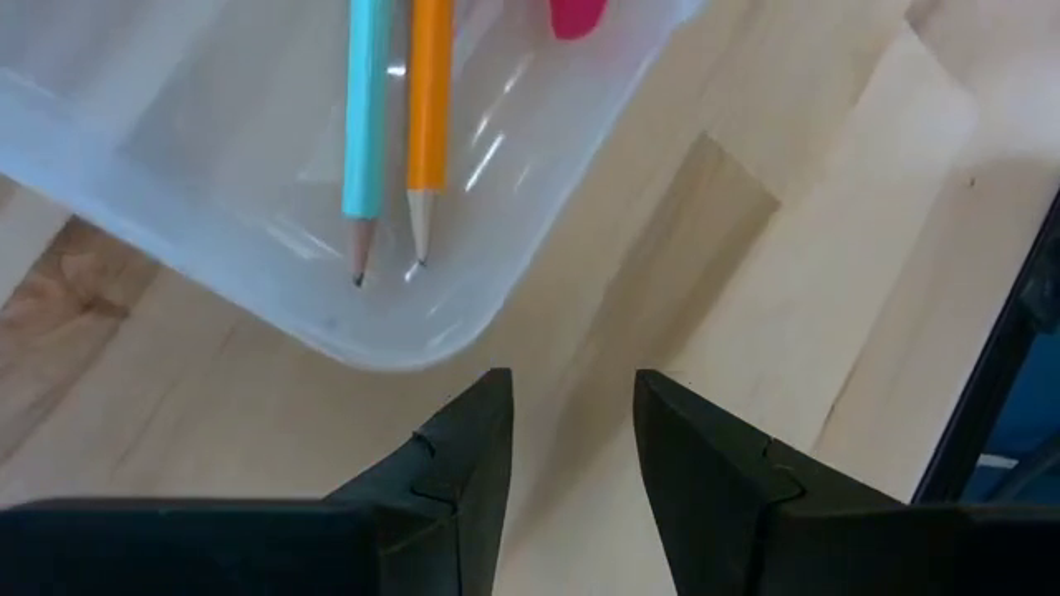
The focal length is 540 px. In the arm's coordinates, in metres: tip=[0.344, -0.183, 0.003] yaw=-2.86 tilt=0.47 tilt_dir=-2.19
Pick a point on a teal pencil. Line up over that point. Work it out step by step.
Teal pencil: pixel (366, 116)
Where the gripper would land: (548, 380)
Gap right in the picture ≈ -0.040 m
Gap up in the picture ≈ 0.054 m
Picture right, in the arm's axes = (cos(yaw), sin(yaw)) = (cos(-2.86), sin(-2.86)) = (-0.961, -0.278)
Picture up, in the arm's axes = (-sin(yaw), cos(yaw)) = (0.278, -0.961)
Move = gap right × picture right + gap up × picture up = -0.040 × (-0.961, -0.278) + 0.054 × (0.278, -0.961) = (0.053, -0.041) m
New position = tip + move = (0.344, -0.183) + (0.053, -0.041) = (0.397, -0.224) m
Distance to move = √(0.053² + (-0.041)²) = 0.067 m
Lined up already (within 0.02 m)? 0.067 ≥ 0.02, so no
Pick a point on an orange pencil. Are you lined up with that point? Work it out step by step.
Orange pencil: pixel (428, 106)
Where the gripper would land: (548, 380)
Gap right in the picture ≈ -0.029 m
Gap up in the picture ≈ 0.057 m
Picture right, in the arm's axes = (cos(yaw), sin(yaw)) = (cos(-2.86), sin(-2.86)) = (-0.961, -0.278)
Picture up, in the arm's axes = (-sin(yaw), cos(yaw)) = (0.278, -0.961)
Move = gap right × picture right + gap up × picture up = -0.029 × (-0.961, -0.278) + 0.057 × (0.278, -0.961) = (0.044, -0.047) m
New position = tip + move = (0.344, -0.183) + (0.044, -0.047) = (0.388, -0.230) m
Distance to move = √(0.044² + (-0.047)²) = 0.064 m
Lined up (within 0.02 m)? 0.064 ≥ 0.02, so no
